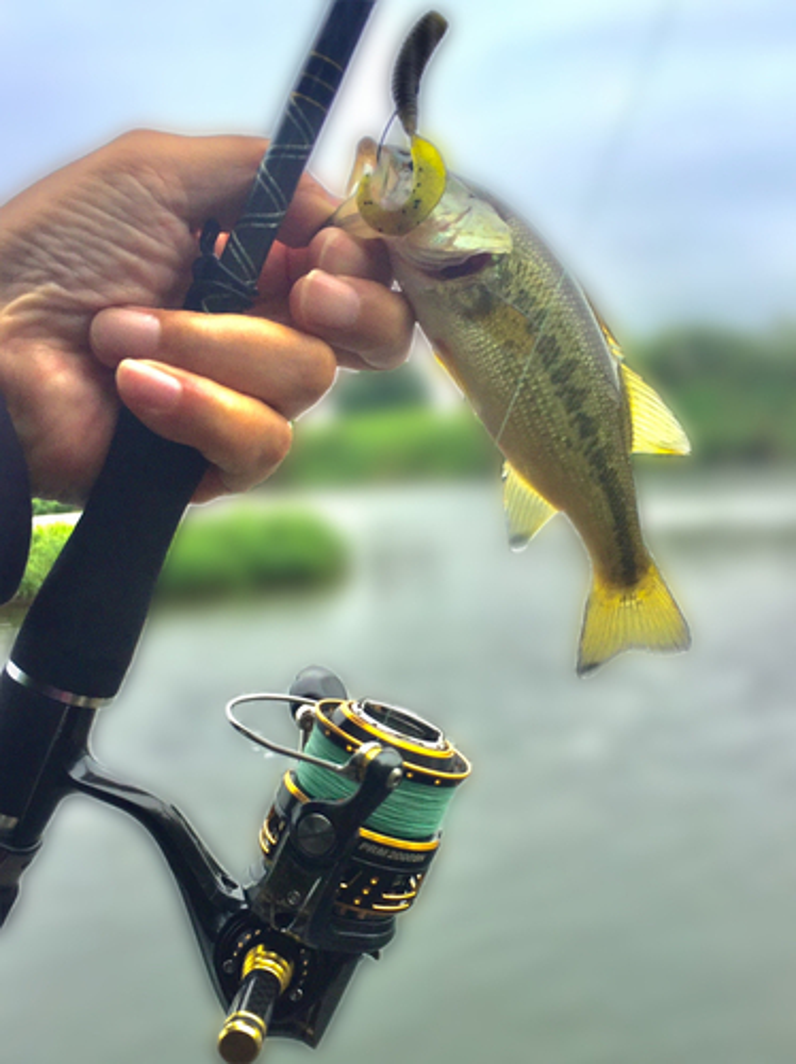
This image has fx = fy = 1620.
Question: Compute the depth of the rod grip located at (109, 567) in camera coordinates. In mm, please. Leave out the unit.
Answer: 429

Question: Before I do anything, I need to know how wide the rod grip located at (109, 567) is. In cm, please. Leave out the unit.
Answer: 2.6

